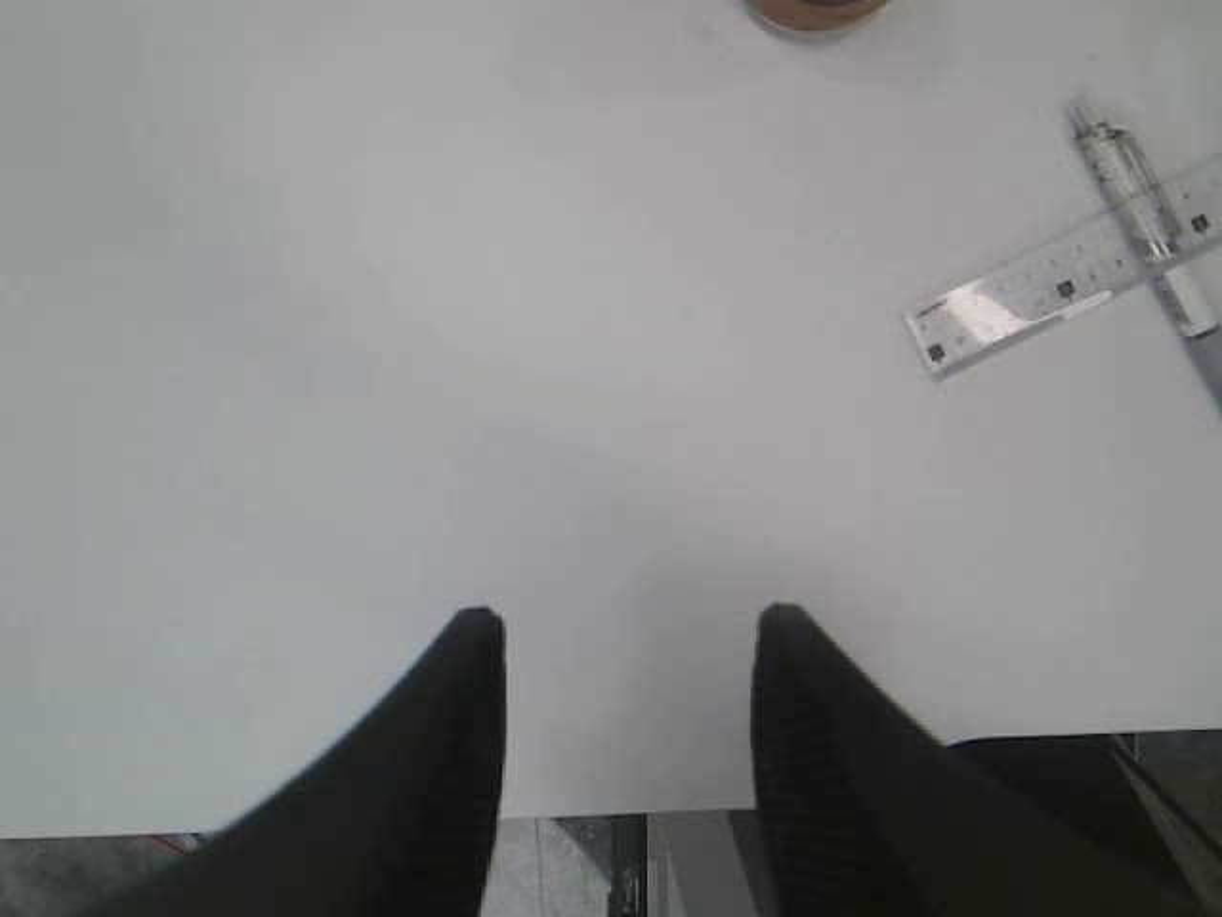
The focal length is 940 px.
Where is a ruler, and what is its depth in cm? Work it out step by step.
Position in the image: (1089, 266)
Endpoints: (1061, 236), (1095, 306)
Size in the image = √((1095 - 1061)² + (306 - 236)²) = 78 px
Physical size ≈ 2.9 cm
Distance from the camera = focal length × physical size / size in the image = 940 × 2.9 / 78 = 34.9 cm
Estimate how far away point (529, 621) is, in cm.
35.2
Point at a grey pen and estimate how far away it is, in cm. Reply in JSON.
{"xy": [1117, 163], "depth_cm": 33.5}
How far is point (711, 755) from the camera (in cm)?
35.8
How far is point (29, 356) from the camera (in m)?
0.339
